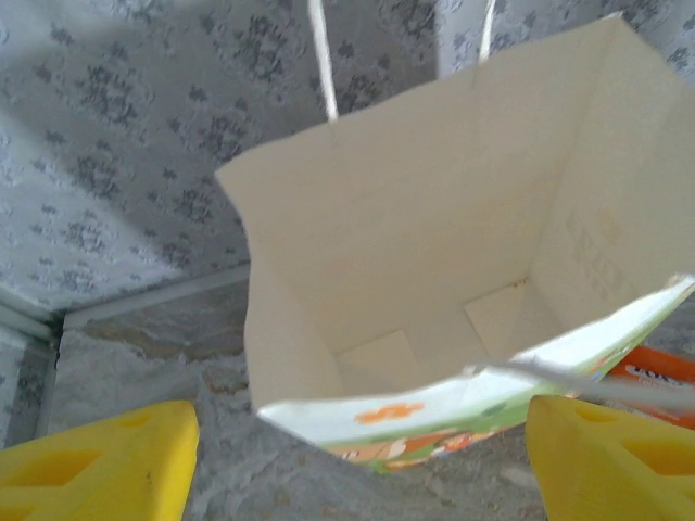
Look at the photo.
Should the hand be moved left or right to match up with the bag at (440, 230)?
I'm going with right.

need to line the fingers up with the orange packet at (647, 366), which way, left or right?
Pretty sure it's right.

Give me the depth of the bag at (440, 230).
29.7 cm, roughly.

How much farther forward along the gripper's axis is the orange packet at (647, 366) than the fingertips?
I'd say 20.4 cm.

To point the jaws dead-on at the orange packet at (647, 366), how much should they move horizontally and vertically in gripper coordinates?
Move the gripper 23.4 cm to the right and 15.1 cm down.

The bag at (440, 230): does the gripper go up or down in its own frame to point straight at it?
To aim directly at the bag at (440, 230), the end effector must shift, in its own frame, down.

